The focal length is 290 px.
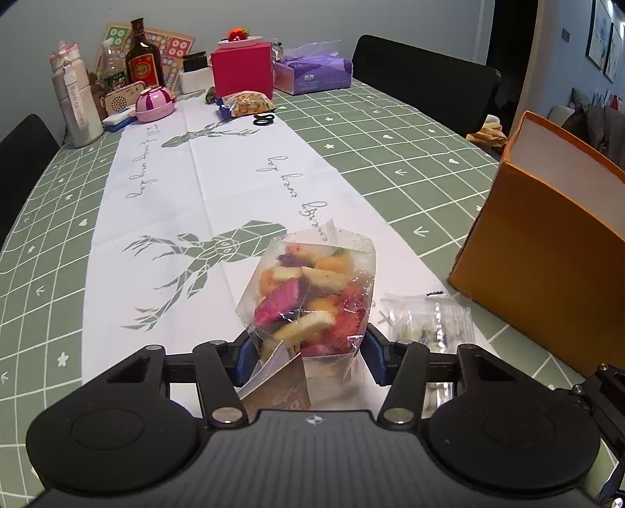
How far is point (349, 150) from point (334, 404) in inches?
12.54

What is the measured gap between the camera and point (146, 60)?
1.742ft

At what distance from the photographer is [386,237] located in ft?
0.853

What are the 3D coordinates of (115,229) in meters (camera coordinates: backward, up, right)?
(-0.270, 0.035, -0.221)

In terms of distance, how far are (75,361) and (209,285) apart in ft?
0.453

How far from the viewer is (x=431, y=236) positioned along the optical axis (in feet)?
0.857

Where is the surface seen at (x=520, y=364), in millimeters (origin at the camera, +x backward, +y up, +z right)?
(-172, -79, 157)

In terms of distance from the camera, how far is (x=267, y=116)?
441mm

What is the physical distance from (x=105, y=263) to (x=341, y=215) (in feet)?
0.793

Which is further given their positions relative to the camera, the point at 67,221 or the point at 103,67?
the point at 103,67

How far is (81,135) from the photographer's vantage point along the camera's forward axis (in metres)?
0.430

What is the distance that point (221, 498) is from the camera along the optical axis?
0.036 m

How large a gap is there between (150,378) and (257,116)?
1.521 feet

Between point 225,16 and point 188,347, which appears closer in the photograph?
point 188,347

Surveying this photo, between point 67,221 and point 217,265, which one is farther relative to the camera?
point 67,221

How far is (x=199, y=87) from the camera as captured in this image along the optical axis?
0.626 metres

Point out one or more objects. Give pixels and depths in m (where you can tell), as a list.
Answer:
- white table runner [188, 195]: 0.304 m
- purple tissue box [313, 72]: 0.525 m
- brown bottle [143, 59]: 0.524 m
- pink bottle [74, 98]
- pink lidded pot [154, 104]: 0.468 m
- orange box [547, 250]: 0.143 m

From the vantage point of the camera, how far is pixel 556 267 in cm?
14.3
